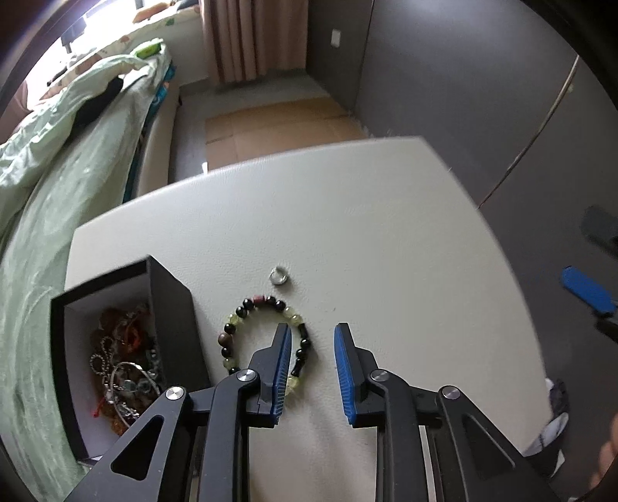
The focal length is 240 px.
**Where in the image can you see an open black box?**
[174, 309]

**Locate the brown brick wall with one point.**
There isn't a brown brick wall in this view.

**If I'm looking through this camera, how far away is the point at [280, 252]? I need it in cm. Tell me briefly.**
Depth: 17.0 cm.

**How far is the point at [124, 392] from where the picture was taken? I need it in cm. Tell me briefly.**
9.8 cm from the camera.

